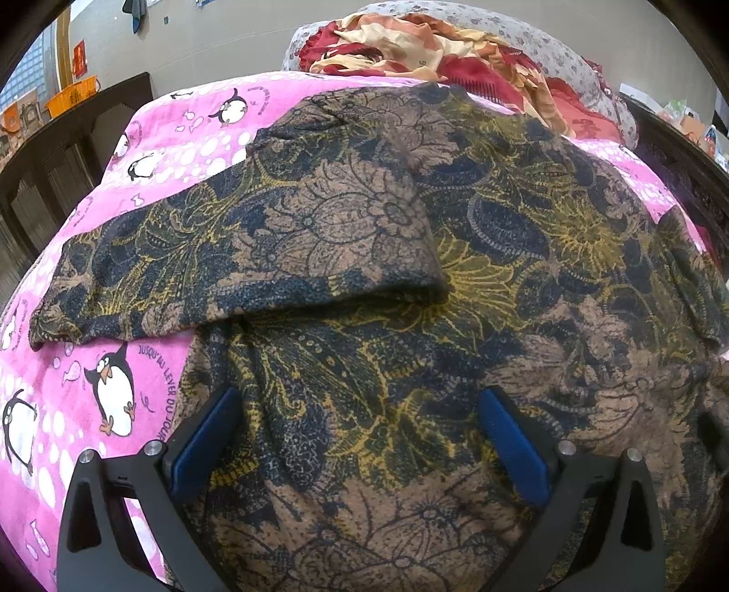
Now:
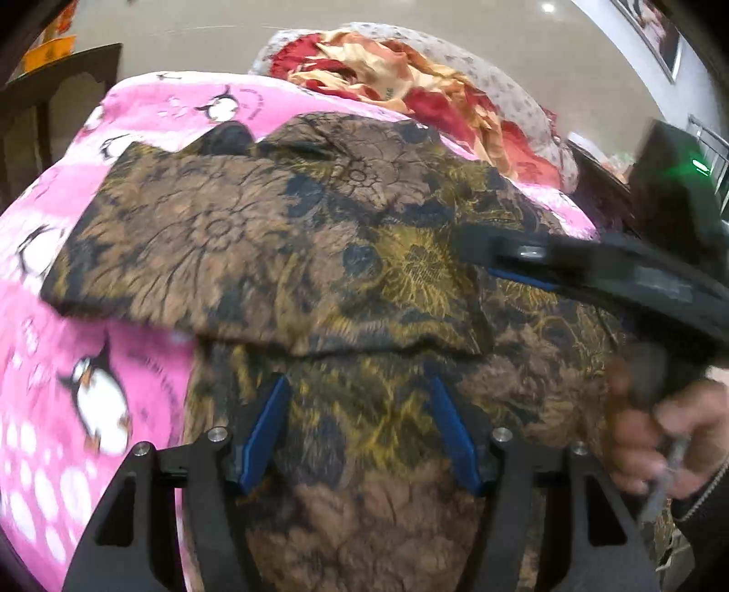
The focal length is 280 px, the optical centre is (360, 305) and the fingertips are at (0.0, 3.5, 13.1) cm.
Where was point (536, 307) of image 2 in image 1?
[599, 274]
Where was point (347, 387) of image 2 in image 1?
[342, 375]
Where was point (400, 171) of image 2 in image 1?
[424, 134]
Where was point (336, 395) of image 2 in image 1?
[329, 384]
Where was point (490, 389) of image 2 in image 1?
[523, 387]
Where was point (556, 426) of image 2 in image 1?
[611, 431]
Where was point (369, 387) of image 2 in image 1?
[363, 378]
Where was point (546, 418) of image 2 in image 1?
[599, 421]
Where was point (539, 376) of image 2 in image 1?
[601, 362]
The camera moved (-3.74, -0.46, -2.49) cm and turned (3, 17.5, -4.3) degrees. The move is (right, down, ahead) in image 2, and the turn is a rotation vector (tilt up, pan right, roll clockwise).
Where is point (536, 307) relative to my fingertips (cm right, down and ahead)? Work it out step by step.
Match in image 1: (599, 274)
Lens distortion: too large to triangulate
Estimated depth ≈ 21.9 cm
Right of the camera ≈ 16.0 cm
Down from the camera ≈ 0.2 cm
Offset = (right, down, depth) - fingertips = (16.0, 0.2, 21.9) - (0.0, 3.5, 13.1) = (16.0, -3.3, 8.8) cm
Between the fingers? no
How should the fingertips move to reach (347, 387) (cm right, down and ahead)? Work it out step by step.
Match in image 1: (342, 375)
Lens distortion: small
With the camera's turn undone = (342, 375) rotated by (-3, -17.5, 4.3) degrees = (244, 392)
Shift in x = 244 - 347 = -103 px
Pixels from centre = 244 - 360 = -116 px
Depth = (focal length · move right - pixels from centre · move ahead) / shift = (280 · (-3.74) - (-116) · (-2.49)) / (-103) = (-1047.2 - 288.84) / (-103) = -1336.04 / (-103) = 13.0 cm
Right of the camera = (x - centre x) · depth / focal length = (347 - 360) · 13.0 / 280 = -0.6 cm
Down from the camera = (y - centre y) · depth / focal length = (387 - 305) · 13.0 / 280 = 3.8 cm
Offset = (right, down, depth) - fingertips = (-0.6, 3.8, 13.0) - (0.0, 3.5, 13.1) = (-0.6, 0.3, -0.1) cm
Between the fingers? yes
